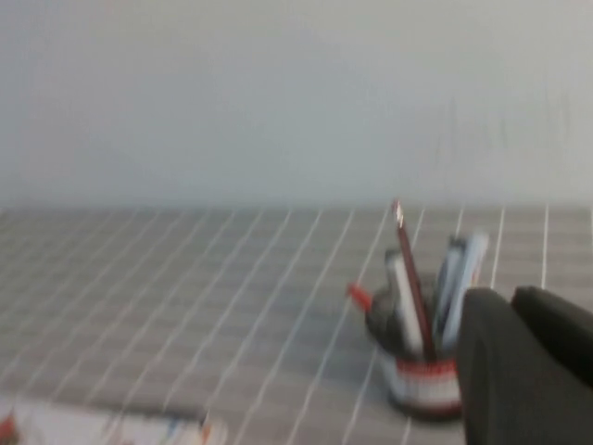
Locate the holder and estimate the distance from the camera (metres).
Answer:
(421, 378), 0.446 m
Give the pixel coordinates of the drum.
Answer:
I can't tell, because I don't see any drum.
